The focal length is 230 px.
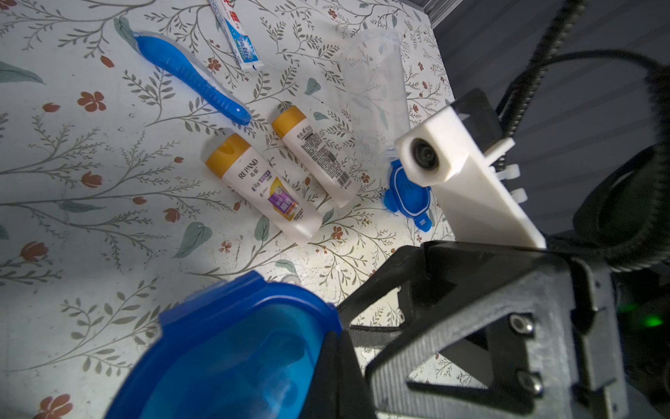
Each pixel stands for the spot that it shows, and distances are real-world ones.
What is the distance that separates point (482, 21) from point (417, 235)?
492mm

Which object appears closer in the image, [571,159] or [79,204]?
[79,204]

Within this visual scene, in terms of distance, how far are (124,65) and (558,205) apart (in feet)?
2.272

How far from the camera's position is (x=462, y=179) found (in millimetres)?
110

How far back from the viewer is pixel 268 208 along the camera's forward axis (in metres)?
0.222

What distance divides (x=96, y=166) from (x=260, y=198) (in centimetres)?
12.1

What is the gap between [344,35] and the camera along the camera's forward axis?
0.368 meters

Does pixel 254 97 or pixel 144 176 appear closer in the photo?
pixel 144 176

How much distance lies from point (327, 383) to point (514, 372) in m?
0.067

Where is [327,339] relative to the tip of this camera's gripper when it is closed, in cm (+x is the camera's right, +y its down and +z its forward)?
(-0.2, -0.5, -0.8)

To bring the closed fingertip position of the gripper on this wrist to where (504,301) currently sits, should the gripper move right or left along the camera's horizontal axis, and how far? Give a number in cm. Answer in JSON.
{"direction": "right", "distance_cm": 5.8}

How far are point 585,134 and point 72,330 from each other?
711 millimetres

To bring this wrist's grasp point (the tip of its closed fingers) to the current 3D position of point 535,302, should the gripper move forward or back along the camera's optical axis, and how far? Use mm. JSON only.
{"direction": "back", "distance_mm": 19}

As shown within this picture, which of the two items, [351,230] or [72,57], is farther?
[351,230]

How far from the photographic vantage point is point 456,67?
57.3 cm

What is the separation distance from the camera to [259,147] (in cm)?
25.3

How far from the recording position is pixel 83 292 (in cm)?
16.0

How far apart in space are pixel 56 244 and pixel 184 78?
0.507 ft

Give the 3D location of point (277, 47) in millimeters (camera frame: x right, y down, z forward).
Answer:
(-70, -189, 292)

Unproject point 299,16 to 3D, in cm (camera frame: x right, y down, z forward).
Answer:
(-4.7, -24.9, 32.2)

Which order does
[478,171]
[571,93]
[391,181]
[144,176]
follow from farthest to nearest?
1. [571,93]
2. [391,181]
3. [144,176]
4. [478,171]

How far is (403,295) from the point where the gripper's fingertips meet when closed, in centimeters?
6.1

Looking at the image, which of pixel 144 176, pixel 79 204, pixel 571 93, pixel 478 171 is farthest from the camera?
pixel 571 93

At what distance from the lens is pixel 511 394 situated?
0.275ft

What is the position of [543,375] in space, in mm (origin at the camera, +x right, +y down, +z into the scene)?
(68, 50, 75)

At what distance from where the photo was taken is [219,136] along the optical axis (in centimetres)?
23.2

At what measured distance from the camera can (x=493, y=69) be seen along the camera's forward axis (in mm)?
514
